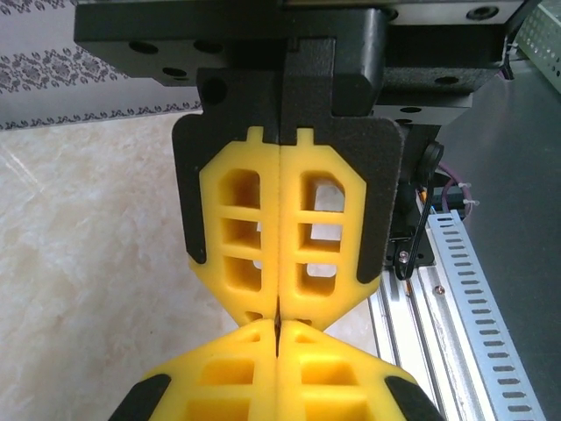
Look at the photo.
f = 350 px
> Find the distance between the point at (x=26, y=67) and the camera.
Close to 63.6 centimeters.
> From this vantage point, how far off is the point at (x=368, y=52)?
About 6.9 centimeters from the camera.
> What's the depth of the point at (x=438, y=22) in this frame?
Estimated at 7.7 centimeters.
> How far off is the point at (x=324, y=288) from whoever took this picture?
9.2 centimeters.
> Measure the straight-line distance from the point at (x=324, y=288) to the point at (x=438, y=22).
Estimated: 6.9 centimeters.
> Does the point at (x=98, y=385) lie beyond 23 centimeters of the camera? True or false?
true
